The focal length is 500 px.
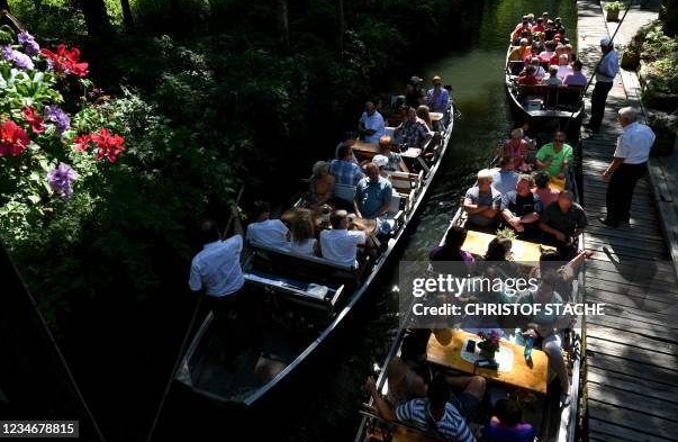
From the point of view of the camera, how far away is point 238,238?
5.71 meters

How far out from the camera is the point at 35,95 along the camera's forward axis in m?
3.71

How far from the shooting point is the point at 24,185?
435 cm

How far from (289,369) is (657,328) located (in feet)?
16.3

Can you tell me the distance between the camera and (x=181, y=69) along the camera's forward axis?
1125 centimetres

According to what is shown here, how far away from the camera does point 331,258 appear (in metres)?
7.21

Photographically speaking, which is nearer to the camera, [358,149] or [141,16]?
[358,149]

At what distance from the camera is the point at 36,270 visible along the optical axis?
17.8ft

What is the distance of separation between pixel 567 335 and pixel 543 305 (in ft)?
2.04

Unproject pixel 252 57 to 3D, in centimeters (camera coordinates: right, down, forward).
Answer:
(-213, -401, 1231)

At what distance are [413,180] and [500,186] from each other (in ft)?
5.64

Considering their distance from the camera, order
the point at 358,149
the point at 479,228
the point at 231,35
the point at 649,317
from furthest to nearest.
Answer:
1. the point at 231,35
2. the point at 358,149
3. the point at 479,228
4. the point at 649,317

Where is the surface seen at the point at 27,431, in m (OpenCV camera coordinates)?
(-0.91, 0.62, 1.46)

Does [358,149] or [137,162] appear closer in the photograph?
[137,162]

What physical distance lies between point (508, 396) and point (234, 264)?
3431mm

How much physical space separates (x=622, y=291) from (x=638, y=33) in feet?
49.1

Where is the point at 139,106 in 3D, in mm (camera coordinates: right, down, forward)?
(-3323, -1914, 8344)

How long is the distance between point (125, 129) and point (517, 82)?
36.1 ft

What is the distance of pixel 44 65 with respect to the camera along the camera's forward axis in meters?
6.52

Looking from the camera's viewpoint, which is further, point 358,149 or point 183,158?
point 358,149

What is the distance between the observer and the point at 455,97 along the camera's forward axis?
1746 centimetres

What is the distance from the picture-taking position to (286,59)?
13.1 metres

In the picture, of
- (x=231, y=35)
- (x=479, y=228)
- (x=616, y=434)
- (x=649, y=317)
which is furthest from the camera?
(x=231, y=35)
